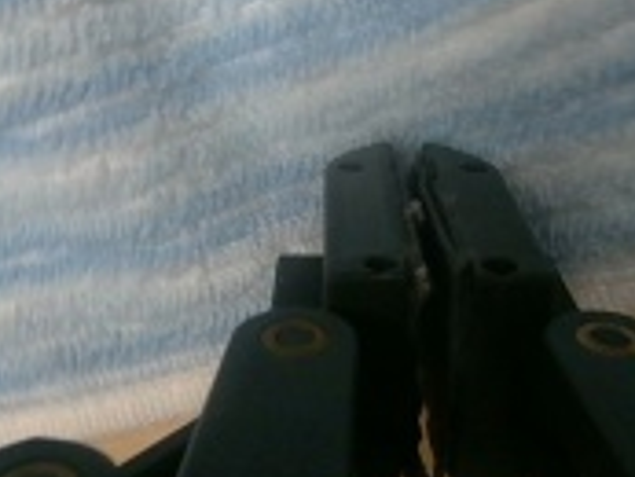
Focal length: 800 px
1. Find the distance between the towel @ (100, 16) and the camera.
108 mm
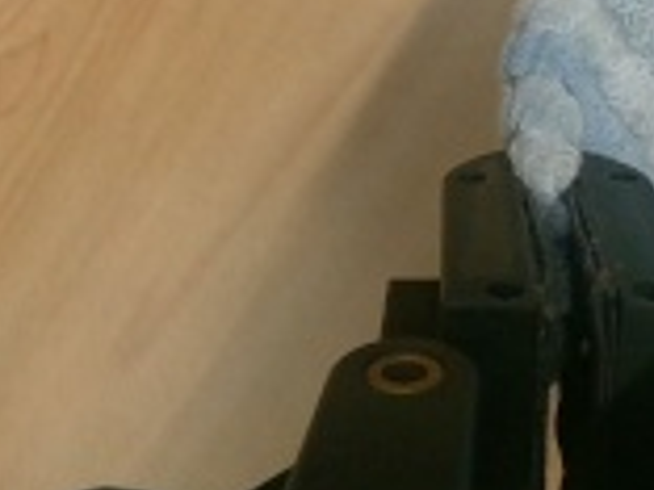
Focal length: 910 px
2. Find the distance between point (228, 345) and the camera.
200 mm
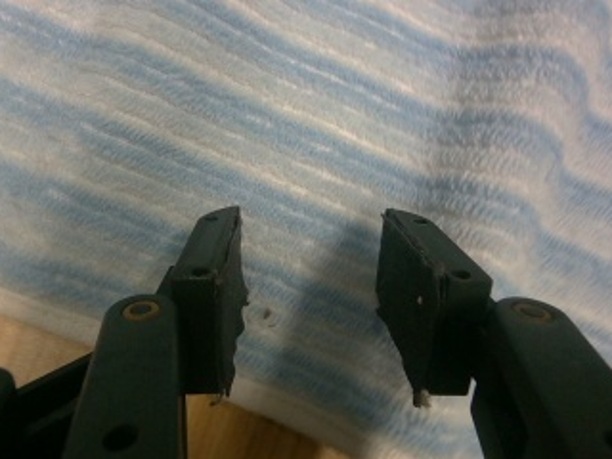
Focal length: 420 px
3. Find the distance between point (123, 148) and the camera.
116 mm
